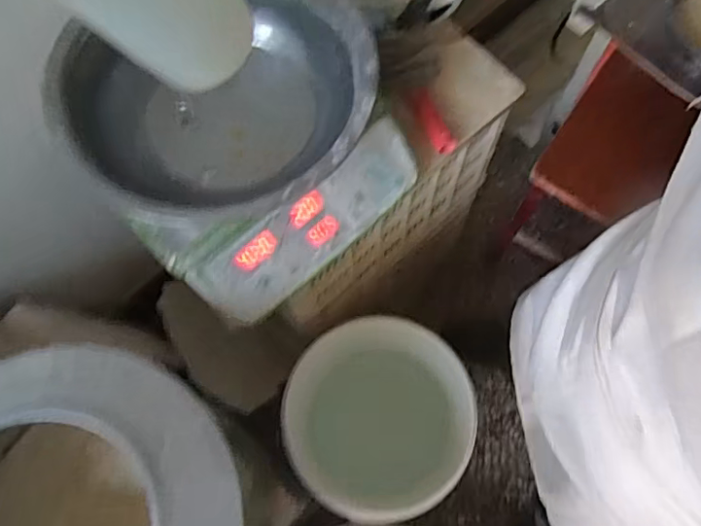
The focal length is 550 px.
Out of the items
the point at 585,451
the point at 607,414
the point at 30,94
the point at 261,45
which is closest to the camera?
the point at 607,414

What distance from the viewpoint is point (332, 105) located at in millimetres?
647

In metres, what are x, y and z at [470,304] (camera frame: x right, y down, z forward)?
(0.319, 0.109, 1.447)

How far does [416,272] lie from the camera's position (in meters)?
1.497

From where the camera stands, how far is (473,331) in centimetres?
141.3

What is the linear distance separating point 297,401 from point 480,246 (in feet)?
2.568

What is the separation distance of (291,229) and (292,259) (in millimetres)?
37

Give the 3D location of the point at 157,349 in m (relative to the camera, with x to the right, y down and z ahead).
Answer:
(-0.373, 0.167, 1.112)

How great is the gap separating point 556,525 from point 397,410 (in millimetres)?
287

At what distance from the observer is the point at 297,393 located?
91.0cm

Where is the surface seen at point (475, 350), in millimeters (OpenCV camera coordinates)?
(320, 220, 1390)

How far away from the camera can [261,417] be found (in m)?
1.109

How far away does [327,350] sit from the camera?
94.6 cm

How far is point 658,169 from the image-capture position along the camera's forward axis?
89.1cm

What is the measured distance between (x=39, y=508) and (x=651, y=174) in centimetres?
102.6

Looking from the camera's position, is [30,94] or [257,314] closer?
[257,314]

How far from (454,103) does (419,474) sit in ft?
1.929

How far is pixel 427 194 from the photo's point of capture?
37.57 inches

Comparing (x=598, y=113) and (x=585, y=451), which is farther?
(x=598, y=113)

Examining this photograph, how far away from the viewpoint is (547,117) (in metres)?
1.438

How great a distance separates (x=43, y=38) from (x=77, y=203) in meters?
0.270

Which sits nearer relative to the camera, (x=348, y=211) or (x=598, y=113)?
(x=348, y=211)

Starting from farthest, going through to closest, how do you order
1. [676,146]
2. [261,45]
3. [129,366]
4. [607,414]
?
[676,146] → [261,45] → [129,366] → [607,414]
